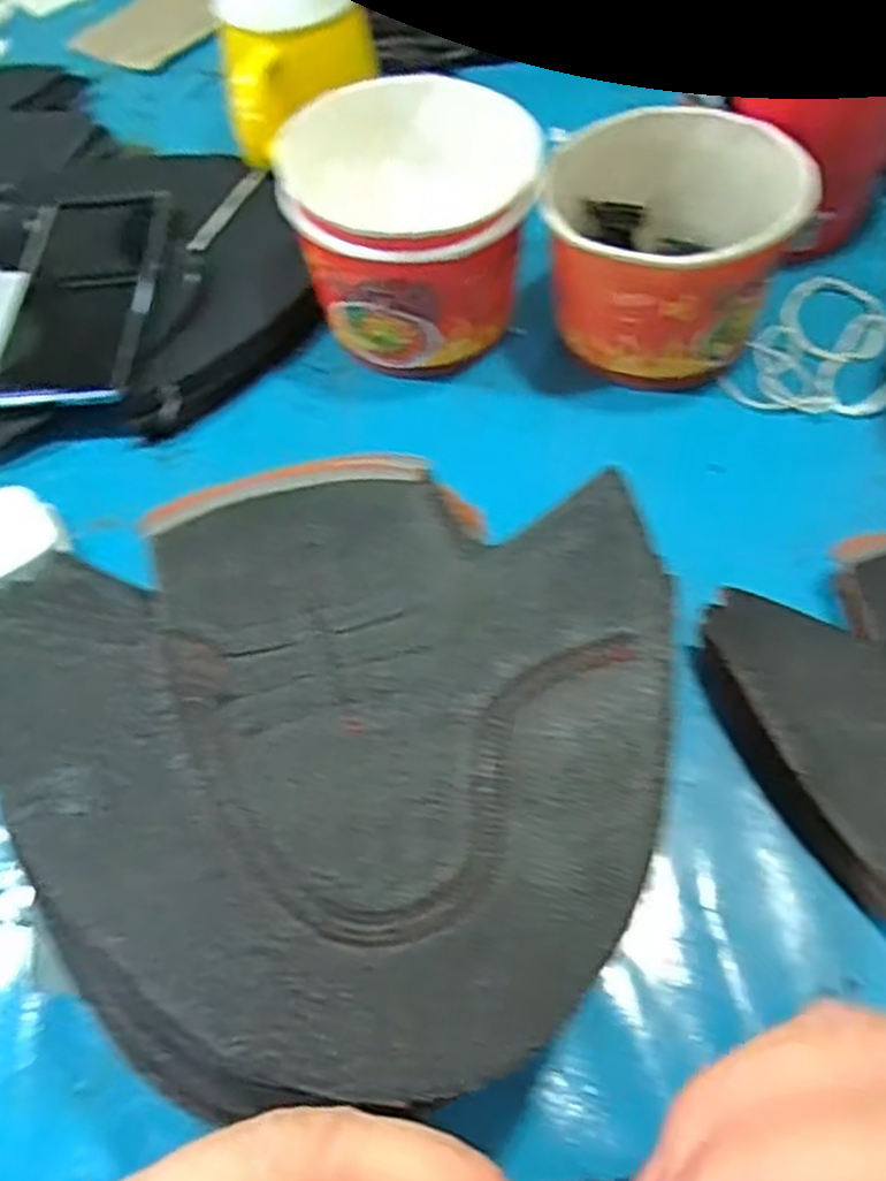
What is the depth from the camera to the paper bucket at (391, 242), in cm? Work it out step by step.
Edges: (407, 75), (407, 376)
Physical size across the view ≈ 14.8 cm
Apparent size = 376 - 75 = 301 px
Focal length ≈ 880 px
Depth = focal length · physical size / apparent size = 880 · 14.8 / 301 = 43.3 cm
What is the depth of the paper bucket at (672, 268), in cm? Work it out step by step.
Edges: (539, 196), (822, 196)
Physical size across the view ≈ 13.7 cm
Apparent size = 822 - 539 = 283 px
Depth = focal length · physical size / apparent size = 880 · 13.7 / 283 = 42.6 cm
